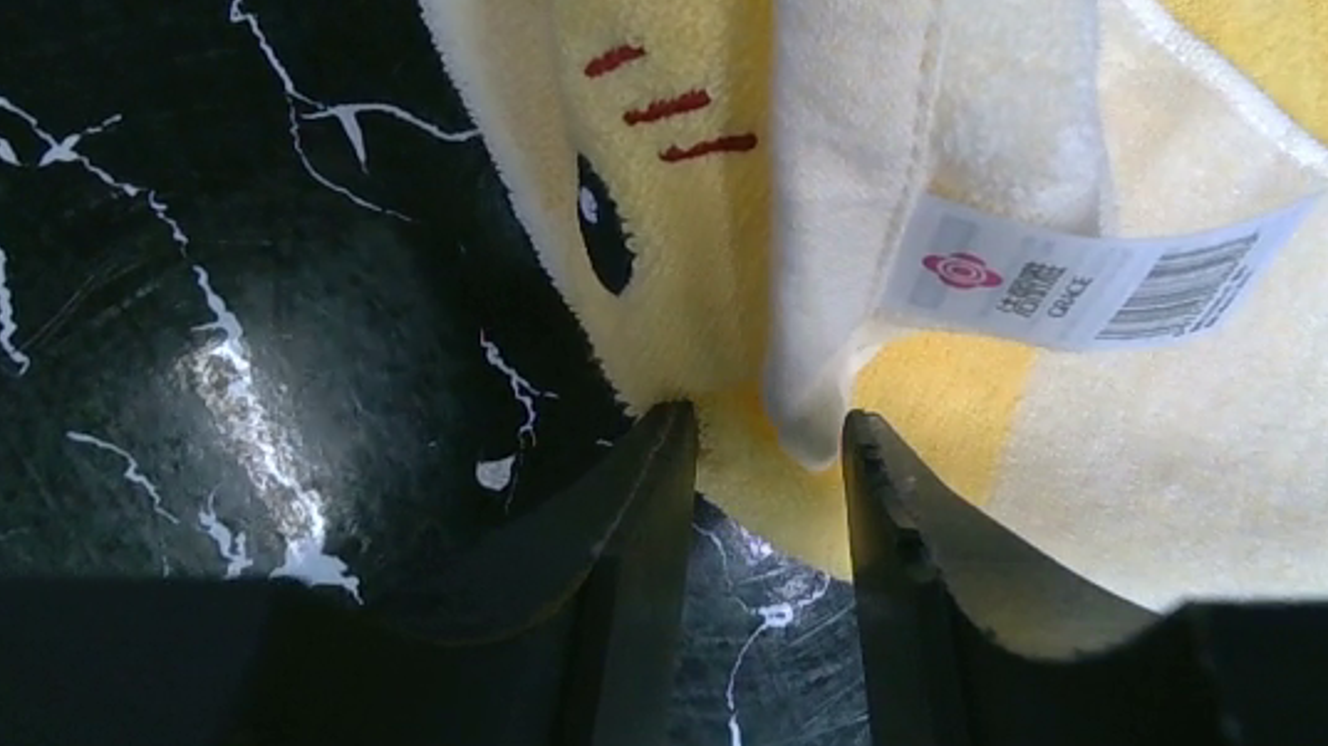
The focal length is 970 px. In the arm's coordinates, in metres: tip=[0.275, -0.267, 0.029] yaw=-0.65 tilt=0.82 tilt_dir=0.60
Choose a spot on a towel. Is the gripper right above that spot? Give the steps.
Towel: pixel (1326, 23)
Where the gripper would land: (763, 437)
Offset right in the picture: about 0.125 m
Offset up in the picture: about 0.075 m
Picture right, in the arm's axes = (cos(yaw), sin(yaw)) = (cos(-0.65), sin(-0.65)) = (0.796, -0.605)
Picture up, in the arm's axes = (-sin(yaw), cos(yaw)) = (0.605, 0.796)
Move = offset right * picture right + offset up * picture up = 0.125 * (0.796, -0.605) + 0.075 * (0.605, 0.796) = (0.145, -0.016) m
Goal = tip + move = (0.275, -0.267) + (0.145, -0.016) = (0.420, -0.283) m
Distance to move = sqrt(0.145^2 + (-0.016)^2) = 0.146 m
Lined up (within 0.02 m)? 0.146 >= 0.02, so no
